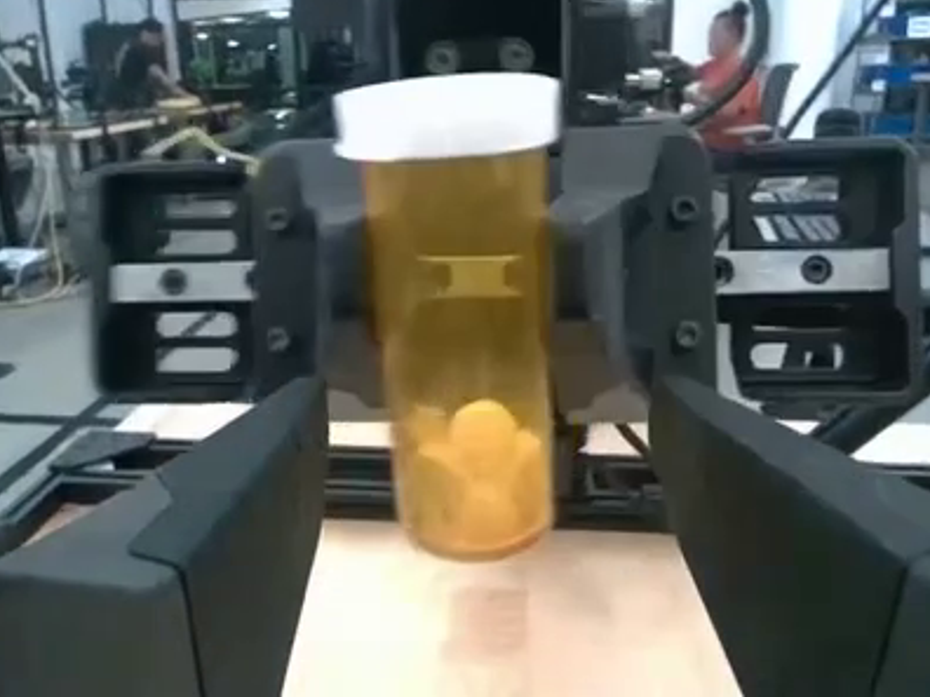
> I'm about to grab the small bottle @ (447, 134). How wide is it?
22 mm
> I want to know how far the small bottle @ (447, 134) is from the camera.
83 mm
